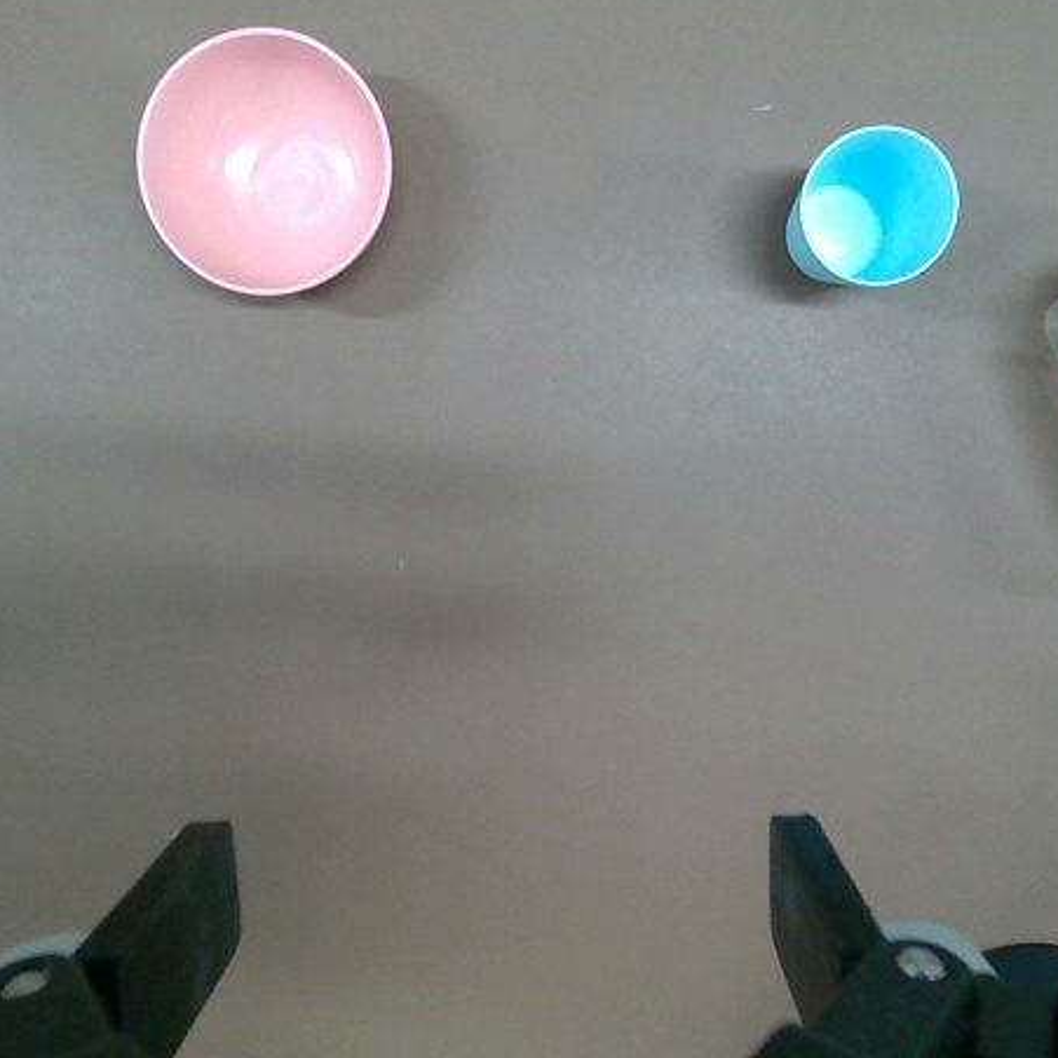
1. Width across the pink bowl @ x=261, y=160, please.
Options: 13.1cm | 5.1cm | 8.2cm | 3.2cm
13.1cm
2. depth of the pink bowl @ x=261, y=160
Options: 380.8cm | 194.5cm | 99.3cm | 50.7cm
50.7cm
